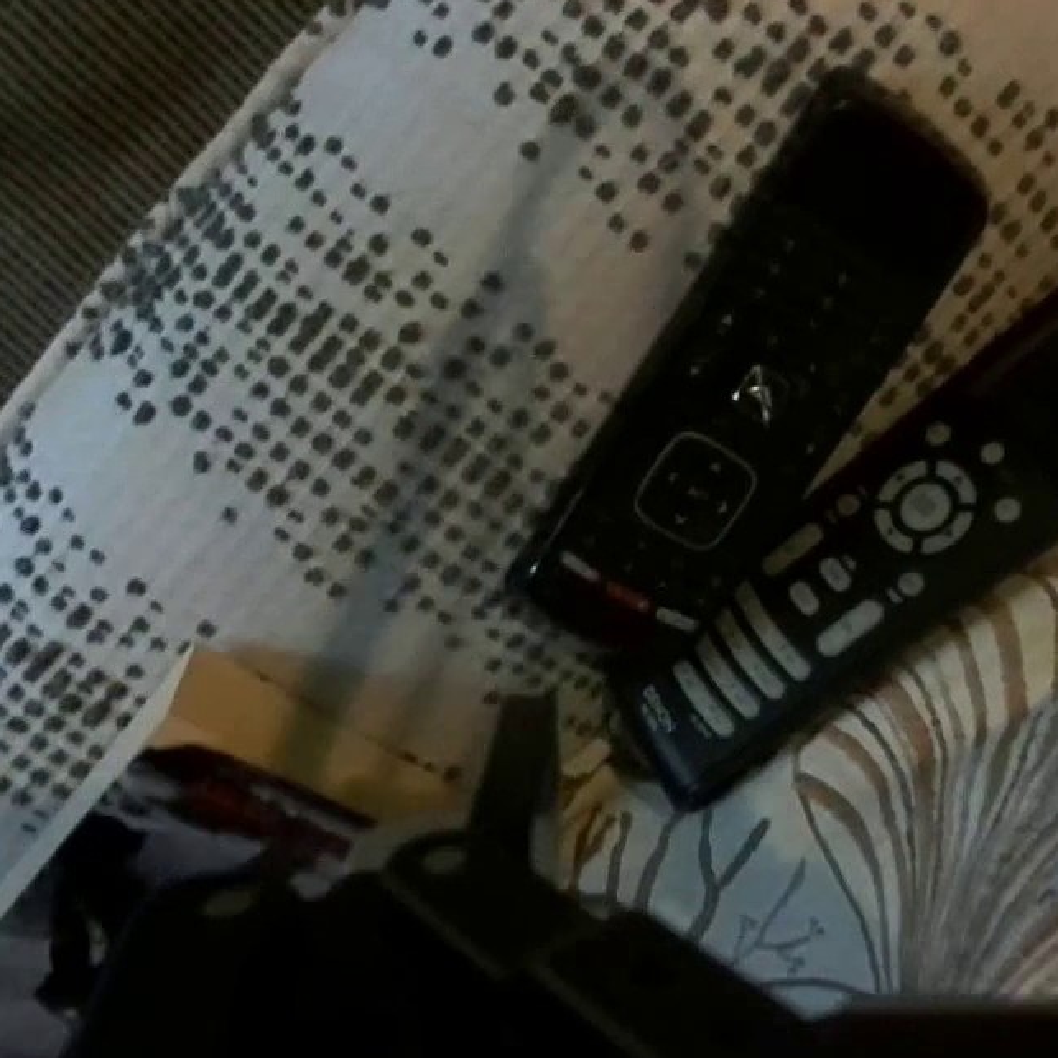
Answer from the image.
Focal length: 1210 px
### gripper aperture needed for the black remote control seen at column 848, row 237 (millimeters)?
Around 52 millimeters

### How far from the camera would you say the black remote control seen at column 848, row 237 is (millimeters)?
Around 294 millimeters

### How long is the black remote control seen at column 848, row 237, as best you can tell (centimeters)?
Around 15.2 centimeters

